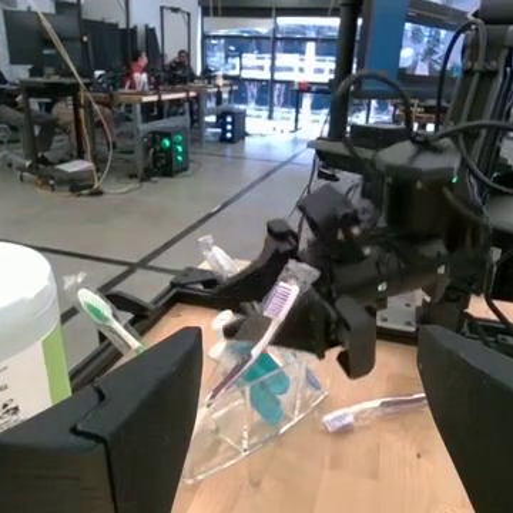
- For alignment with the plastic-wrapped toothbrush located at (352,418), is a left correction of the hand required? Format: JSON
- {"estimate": false}
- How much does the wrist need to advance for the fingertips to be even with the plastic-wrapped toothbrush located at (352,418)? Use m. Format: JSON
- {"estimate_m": 0.27}
